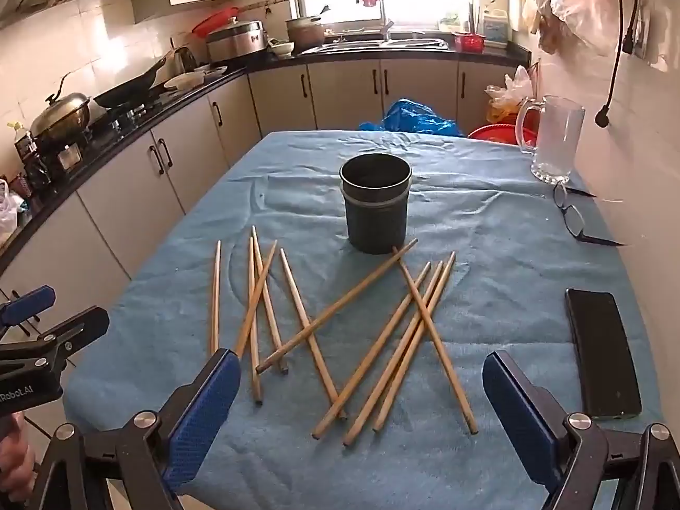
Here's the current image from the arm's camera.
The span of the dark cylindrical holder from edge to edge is 69mm.
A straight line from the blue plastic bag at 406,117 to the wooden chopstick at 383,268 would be 768mm long.
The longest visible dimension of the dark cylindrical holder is 124mm.
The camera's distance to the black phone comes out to 255mm.
